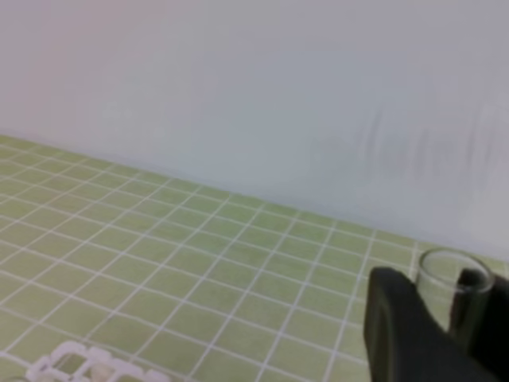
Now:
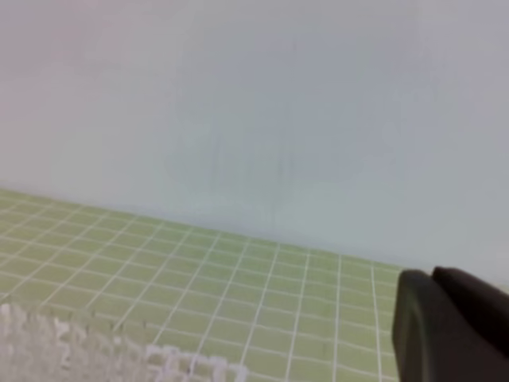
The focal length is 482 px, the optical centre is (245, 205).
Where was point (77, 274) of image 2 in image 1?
[198, 289]
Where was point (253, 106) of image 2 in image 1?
[442, 57]
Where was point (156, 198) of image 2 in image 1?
[290, 183]
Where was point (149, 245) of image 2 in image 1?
[285, 247]
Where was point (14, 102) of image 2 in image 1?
[124, 61]
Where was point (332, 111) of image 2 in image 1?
out of view
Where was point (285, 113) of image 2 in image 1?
[494, 67]
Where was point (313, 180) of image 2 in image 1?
out of view
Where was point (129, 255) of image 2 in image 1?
[260, 261]
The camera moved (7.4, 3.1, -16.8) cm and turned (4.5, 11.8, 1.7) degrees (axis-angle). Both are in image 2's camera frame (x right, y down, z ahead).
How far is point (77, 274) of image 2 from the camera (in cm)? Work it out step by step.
In image 1: (198, 289)
Lens distortion: small
Without the rotation = (198, 289) rotated by (-4.5, -11.8, -1.7) degrees = (96, 336)
Parallax in y = 336 - 274 = 62 px
Pixels from centre = 336 - 205 = 131 px
Depth = (focal length * move down - pixels from centre * move ahead) / parallax = (482 * 3.1 - 131 * (-16.8)) / 62 = (1494.2 - (-2200.8)) / 62 = 3695 / 62 = 59.6 cm
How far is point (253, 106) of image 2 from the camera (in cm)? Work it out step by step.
In image 1: (442, 57)
Lens distortion: small
Without the rotation = (442, 57) rotated by (-4.5, -11.8, -1.7) degrees = (327, 101)
Parallax in x = 327 - 253 = 74 px
Pixels from centre = 327 - 245 = 82 px
Depth = (focal length * move right - pixels from centre * move ahead) / parallax = (482 * 7.4 - 82 * (-16.8)) / 74 = (3566.8 - (-1377.6)) / 74 = 4944.4 / 74 = 66.8 cm
